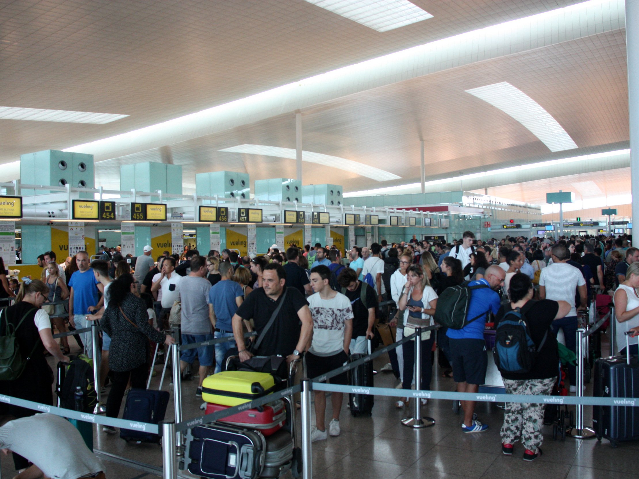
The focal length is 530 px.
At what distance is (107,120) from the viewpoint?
958 inches

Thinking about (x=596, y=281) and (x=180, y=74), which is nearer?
(x=596, y=281)

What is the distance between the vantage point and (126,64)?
1729cm

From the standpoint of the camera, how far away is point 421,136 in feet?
108

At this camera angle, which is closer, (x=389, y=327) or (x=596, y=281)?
(x=389, y=327)

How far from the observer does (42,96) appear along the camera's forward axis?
64.4 feet

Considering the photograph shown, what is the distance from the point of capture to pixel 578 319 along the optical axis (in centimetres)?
706

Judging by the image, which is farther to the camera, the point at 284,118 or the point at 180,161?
the point at 180,161

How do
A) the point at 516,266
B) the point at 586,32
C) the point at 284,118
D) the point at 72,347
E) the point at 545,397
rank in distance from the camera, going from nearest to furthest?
the point at 545,397 < the point at 516,266 < the point at 72,347 < the point at 586,32 < the point at 284,118

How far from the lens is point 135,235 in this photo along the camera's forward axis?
39.9 feet

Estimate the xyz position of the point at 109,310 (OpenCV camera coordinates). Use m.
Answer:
(-2.00, 0.67, 4.99)

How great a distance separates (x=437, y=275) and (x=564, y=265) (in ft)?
7.69

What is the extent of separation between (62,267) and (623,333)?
9154mm

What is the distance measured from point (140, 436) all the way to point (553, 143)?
37.8 m

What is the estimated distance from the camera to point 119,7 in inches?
524

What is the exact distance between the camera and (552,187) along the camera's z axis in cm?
6294

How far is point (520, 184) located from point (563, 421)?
5957cm

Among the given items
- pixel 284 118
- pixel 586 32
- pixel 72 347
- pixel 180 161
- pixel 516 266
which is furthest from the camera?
pixel 180 161

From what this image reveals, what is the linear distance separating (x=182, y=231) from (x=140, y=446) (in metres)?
8.62

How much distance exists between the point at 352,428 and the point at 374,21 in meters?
14.1

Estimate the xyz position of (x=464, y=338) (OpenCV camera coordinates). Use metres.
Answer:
(1.37, 0.93, 4.98)

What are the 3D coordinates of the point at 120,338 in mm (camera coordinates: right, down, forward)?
(-1890, 938, 4975)

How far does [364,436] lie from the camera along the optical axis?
504cm
